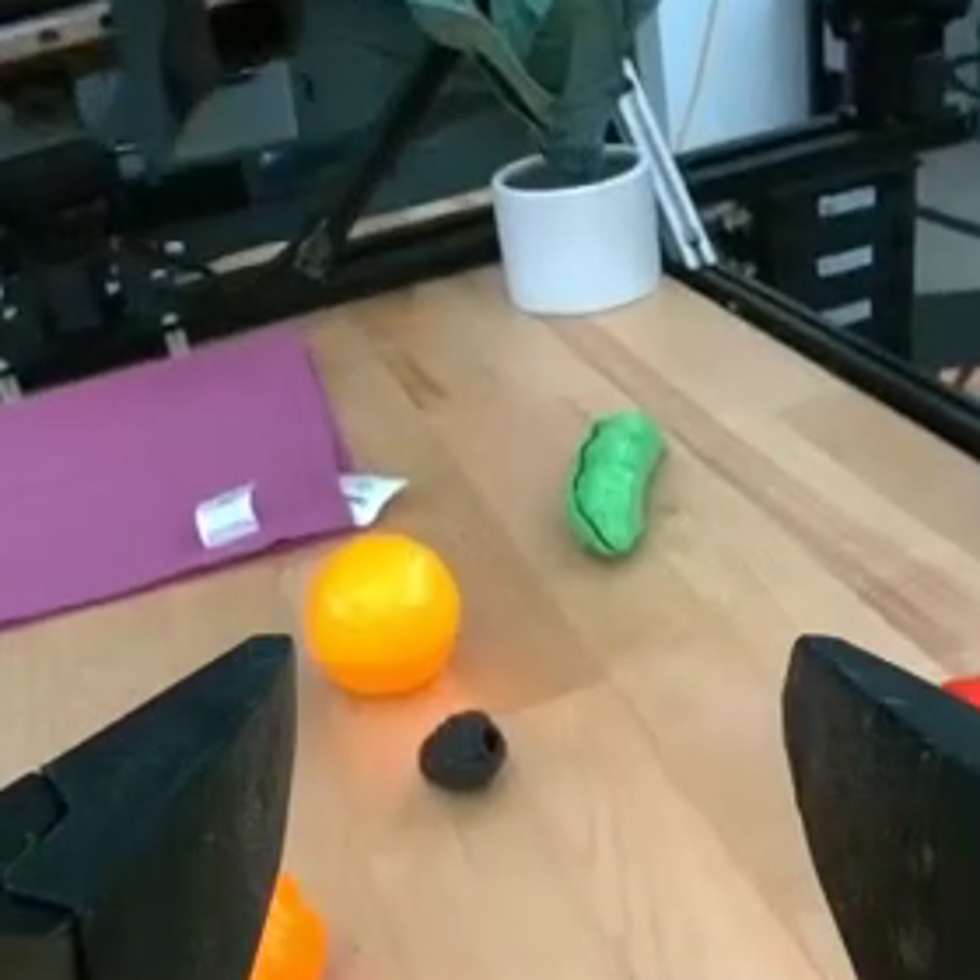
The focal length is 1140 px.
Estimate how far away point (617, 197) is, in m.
0.65
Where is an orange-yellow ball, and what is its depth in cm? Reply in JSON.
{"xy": [386, 596], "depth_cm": 37.6}
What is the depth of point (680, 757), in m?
0.34
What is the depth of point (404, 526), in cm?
49.4
